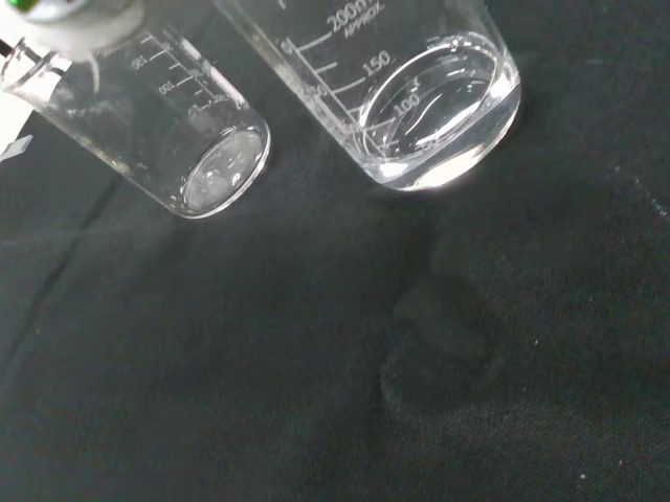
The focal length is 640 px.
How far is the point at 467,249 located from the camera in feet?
0.643

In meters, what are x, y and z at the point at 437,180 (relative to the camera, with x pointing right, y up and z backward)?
(0.034, 0.024, -0.218)

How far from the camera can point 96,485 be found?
237 mm

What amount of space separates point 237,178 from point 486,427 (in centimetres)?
17.3

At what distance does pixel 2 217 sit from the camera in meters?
0.467

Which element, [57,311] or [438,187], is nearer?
[438,187]

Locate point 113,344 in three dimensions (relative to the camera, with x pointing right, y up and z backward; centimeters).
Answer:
(-9.9, -4.1, -28.4)

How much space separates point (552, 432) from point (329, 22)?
12.0 cm

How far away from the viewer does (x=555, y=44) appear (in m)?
0.224

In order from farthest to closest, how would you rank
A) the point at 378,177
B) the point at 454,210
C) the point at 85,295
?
the point at 85,295 → the point at 378,177 → the point at 454,210

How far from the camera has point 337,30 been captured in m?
0.178

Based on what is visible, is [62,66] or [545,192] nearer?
[545,192]

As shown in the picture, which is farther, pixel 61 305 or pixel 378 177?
pixel 61 305

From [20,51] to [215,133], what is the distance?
3.27 inches

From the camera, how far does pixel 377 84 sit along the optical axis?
193mm

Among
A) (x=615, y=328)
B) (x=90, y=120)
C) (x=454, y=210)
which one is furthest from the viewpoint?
(x=90, y=120)

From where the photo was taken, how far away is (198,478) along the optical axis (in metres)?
0.209

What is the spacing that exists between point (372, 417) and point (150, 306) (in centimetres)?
13.9

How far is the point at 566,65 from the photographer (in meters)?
0.215

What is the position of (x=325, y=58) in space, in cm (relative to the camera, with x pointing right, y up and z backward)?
(-0.4, 5.7, -18.7)

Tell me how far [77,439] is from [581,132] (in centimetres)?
22.0

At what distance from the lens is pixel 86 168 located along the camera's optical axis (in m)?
0.424

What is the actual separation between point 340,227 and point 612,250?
0.099 m
